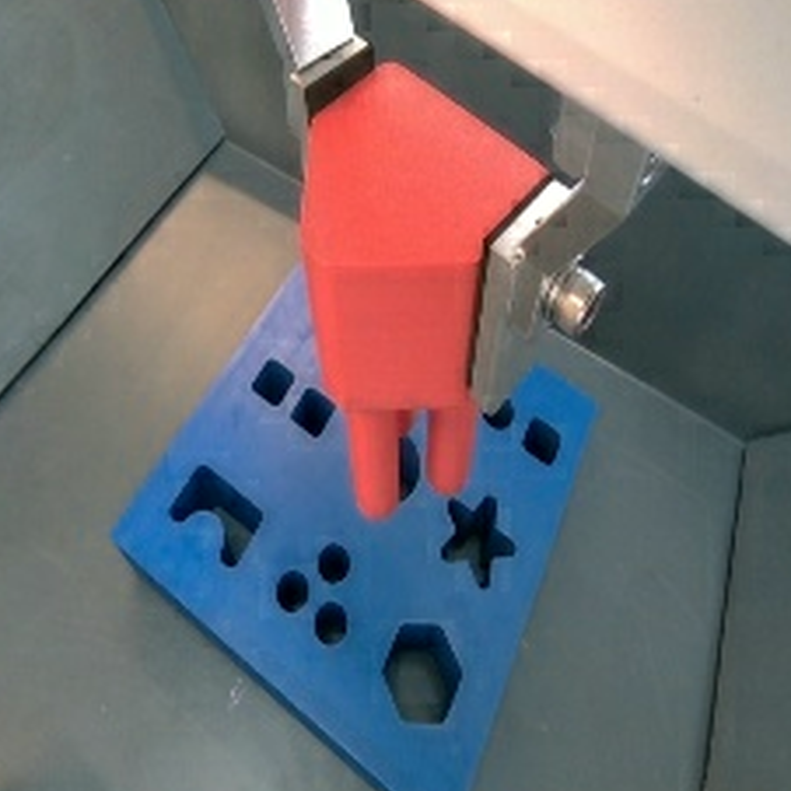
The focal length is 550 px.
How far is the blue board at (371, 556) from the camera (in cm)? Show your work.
Physical span ≈ 23.4 cm
Opposite edges: (154, 471), (525, 617)
Span in pixels = √((525 − 154)² + (617 − 471)²) = 399 px
Depth = focal length × physical span / span in pixels = 550 × 23.4 / 399 = 32.3 cm
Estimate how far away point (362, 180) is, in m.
0.12
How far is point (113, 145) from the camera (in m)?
0.47
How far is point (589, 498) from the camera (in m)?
0.41
